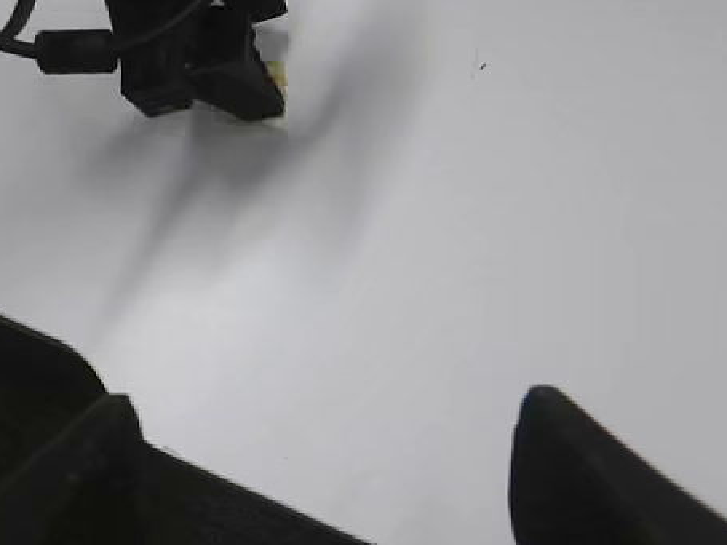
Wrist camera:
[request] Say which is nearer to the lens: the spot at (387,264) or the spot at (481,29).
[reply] Should be the spot at (387,264).
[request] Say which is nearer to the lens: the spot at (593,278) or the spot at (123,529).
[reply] Should be the spot at (123,529).
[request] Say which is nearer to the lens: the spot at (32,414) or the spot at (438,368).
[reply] Should be the spot at (438,368).
